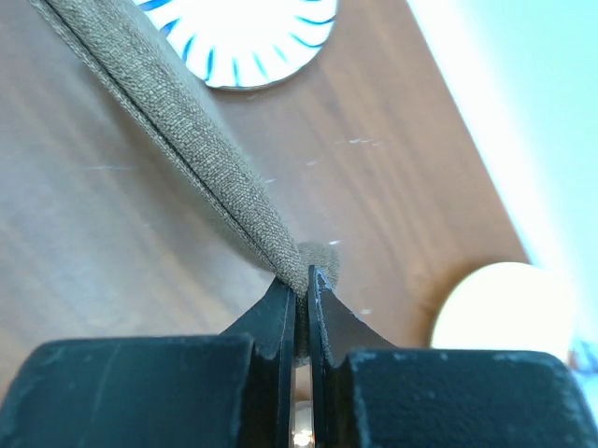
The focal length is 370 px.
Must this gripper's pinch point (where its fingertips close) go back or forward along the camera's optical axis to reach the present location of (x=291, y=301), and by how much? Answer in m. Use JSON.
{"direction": "back", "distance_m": 0.045}

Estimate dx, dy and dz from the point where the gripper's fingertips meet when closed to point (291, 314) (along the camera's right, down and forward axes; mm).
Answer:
(-2, 4, -54)

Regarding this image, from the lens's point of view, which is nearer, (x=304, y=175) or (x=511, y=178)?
(x=304, y=175)

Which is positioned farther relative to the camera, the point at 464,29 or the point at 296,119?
the point at 464,29

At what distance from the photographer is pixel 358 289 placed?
15.65 inches

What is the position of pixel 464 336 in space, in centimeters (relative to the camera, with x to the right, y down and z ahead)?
(18.7, 12.6, 43.2)

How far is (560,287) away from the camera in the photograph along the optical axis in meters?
0.466

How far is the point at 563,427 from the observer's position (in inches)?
1.14

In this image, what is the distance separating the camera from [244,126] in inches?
13.95

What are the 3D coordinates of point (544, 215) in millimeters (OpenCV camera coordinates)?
(299, -18, 457)

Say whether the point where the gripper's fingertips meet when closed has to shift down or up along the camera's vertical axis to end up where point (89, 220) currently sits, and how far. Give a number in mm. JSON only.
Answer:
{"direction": "up", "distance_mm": 26}

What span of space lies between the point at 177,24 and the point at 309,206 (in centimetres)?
20.6

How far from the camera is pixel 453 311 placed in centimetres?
42.5

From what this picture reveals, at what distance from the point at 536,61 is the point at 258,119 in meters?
0.280

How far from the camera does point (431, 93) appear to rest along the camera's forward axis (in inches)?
16.33

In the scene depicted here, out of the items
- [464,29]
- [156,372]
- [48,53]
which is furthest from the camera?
[464,29]

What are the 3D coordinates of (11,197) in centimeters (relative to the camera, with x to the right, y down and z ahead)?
(-24.3, -2.7, 29.9)

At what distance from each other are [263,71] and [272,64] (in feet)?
0.036

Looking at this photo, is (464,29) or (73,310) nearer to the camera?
(73,310)

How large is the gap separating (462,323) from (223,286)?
0.280m

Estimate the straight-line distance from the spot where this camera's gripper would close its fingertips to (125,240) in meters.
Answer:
0.239

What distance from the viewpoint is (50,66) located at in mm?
305

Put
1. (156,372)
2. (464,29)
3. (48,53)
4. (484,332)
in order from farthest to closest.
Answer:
(484,332), (464,29), (48,53), (156,372)

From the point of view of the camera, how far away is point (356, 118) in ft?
1.276

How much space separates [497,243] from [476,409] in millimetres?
476

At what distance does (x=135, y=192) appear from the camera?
0.328 metres

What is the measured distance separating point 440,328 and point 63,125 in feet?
1.398
